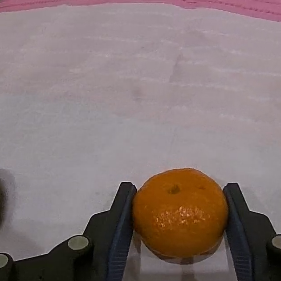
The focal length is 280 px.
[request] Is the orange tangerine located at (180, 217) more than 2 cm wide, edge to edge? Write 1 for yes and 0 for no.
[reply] 1
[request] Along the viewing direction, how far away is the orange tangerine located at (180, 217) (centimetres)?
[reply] 9
